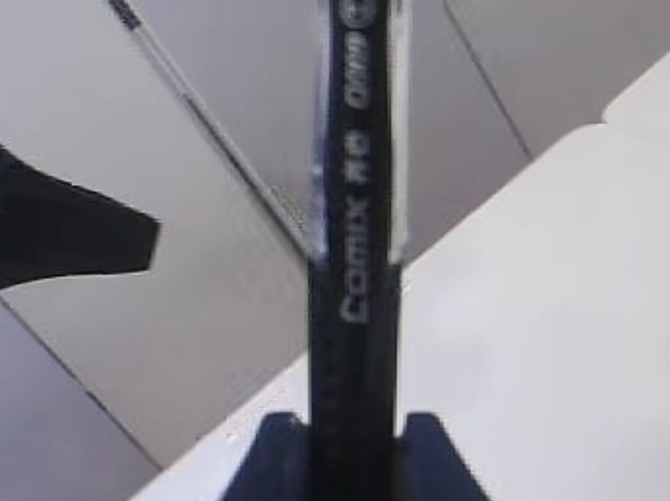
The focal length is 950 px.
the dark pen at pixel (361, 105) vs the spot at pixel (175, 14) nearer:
The dark pen at pixel (361, 105)
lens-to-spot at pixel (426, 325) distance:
774 millimetres
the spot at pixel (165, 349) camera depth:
1421 millimetres
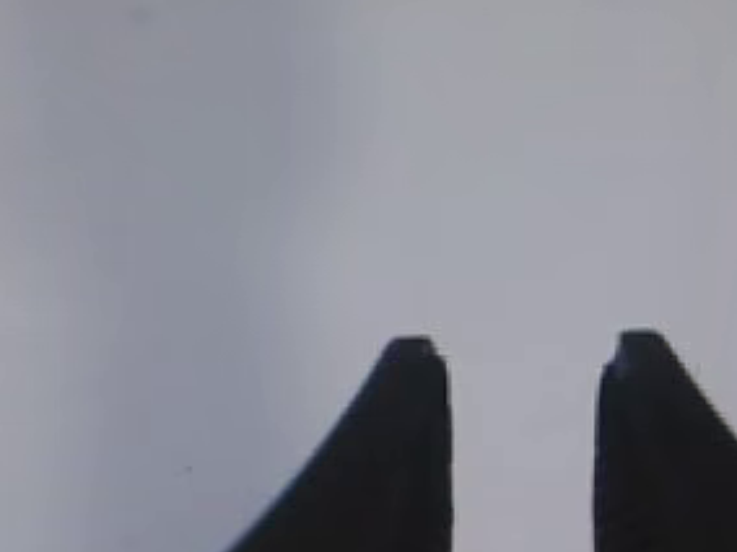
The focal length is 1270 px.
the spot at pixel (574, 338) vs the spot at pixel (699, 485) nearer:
The spot at pixel (699, 485)
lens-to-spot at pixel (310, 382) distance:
319 millimetres
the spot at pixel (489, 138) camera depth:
306 millimetres
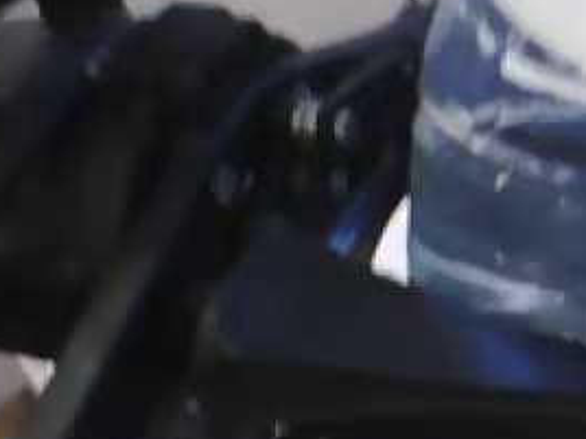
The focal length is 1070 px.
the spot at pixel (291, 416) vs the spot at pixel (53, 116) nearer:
The spot at pixel (291, 416)
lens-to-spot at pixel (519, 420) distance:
130 millimetres
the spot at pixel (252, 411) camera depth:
142 millimetres
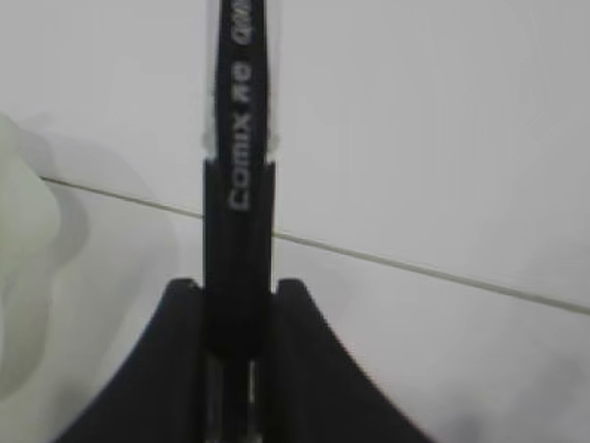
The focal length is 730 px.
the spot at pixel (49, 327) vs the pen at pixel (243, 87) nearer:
The pen at pixel (243, 87)
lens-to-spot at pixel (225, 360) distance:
106 millimetres
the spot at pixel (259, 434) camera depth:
111 millimetres
